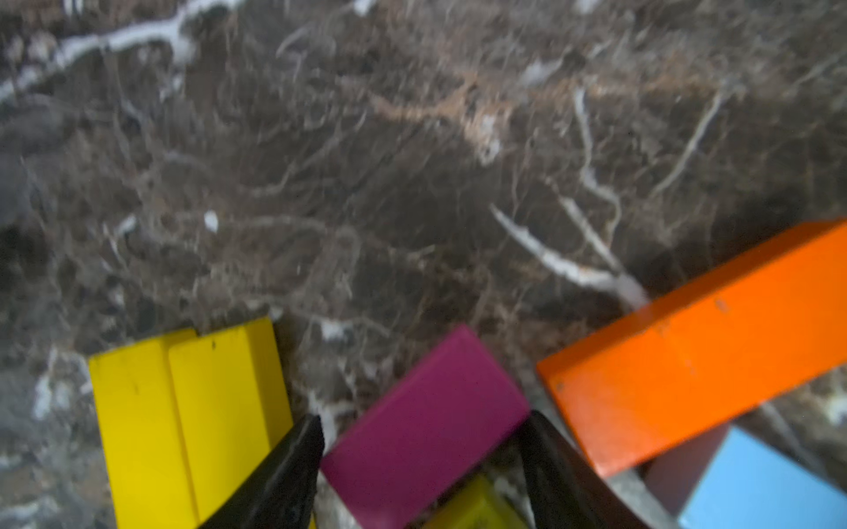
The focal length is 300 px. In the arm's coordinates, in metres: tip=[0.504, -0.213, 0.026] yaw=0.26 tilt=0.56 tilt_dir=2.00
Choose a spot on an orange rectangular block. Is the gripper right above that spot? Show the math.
Orange rectangular block: pixel (742, 335)
Spot straight below the gripper: (416, 424)
Offset right in the picture ≈ 0.087 m
Offset up in the picture ≈ 0.029 m
Picture right, in the arm's axes = (cos(yaw), sin(yaw)) = (cos(0.26), sin(0.26)) = (0.966, 0.257)
Picture up, in the arm's axes = (-sin(yaw), cos(yaw)) = (-0.257, 0.966)
Move = offset right * picture right + offset up * picture up = 0.087 * (0.966, 0.257) + 0.029 * (-0.257, 0.966) = (0.077, 0.050) m
Target = tip + move = (0.504, -0.213) + (0.077, 0.050) = (0.581, -0.163) m
Length of the move = sqrt(0.077^2 + 0.050^2) = 0.092 m
Lined up (within 0.02 m)? 0.092 >= 0.02, so no
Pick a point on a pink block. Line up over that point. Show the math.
Pink block: pixel (457, 404)
Spot straight below the gripper: (416, 424)
Offset right in the picture ≈ 0.013 m
Offset up in the picture ≈ 0.010 m
Picture right, in the arm's axes = (cos(yaw), sin(yaw)) = (cos(0.26), sin(0.26)) = (0.966, 0.257)
Picture up, in the arm's axes = (-sin(yaw), cos(yaw)) = (-0.257, 0.966)
Move = offset right * picture right + offset up * picture up = 0.013 * (0.966, 0.257) + 0.010 * (-0.257, 0.966) = (0.010, 0.013) m
Target = tip + move = (0.504, -0.213) + (0.010, 0.013) = (0.514, -0.200) m
Length of the move = sqrt(0.010^2 + 0.013^2) = 0.016 m
Lined up before moving (within 0.02 m)? 0.016 < 0.02, so yes
